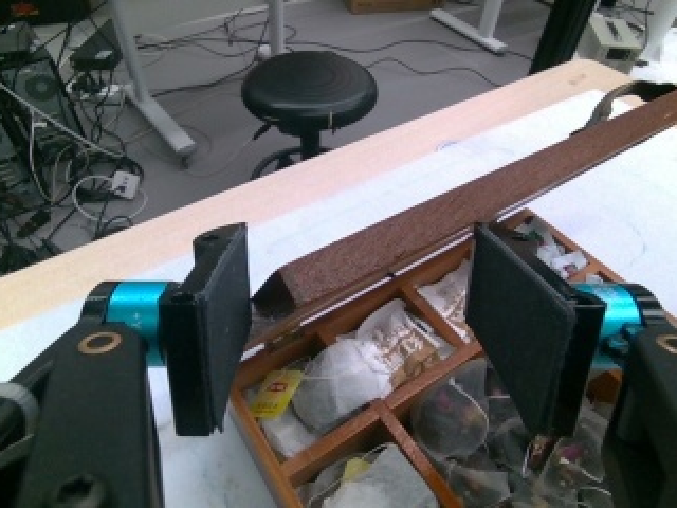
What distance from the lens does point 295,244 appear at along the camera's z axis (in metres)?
0.39

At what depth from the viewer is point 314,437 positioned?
24.6cm

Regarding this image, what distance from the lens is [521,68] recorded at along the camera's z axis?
80.83 inches

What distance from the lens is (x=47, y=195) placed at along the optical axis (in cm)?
135.1

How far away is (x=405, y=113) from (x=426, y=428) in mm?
1663

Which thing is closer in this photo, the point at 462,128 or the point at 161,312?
the point at 161,312

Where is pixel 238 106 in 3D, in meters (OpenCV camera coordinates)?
(-0.393, -0.573, 1.771)

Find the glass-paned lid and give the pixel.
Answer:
[464,212]

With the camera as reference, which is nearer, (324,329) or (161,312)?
(161,312)

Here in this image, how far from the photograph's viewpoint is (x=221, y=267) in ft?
0.29

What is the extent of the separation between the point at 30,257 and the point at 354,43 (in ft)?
5.40

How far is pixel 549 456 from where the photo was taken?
9.23 inches

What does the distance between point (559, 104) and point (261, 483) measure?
1.759ft

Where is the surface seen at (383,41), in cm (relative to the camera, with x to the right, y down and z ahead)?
(21.3, -100.8, 217.9)

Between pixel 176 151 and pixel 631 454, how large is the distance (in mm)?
1564

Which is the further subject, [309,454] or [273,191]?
[273,191]

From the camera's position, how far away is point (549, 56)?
1.36m

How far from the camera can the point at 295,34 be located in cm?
218.9
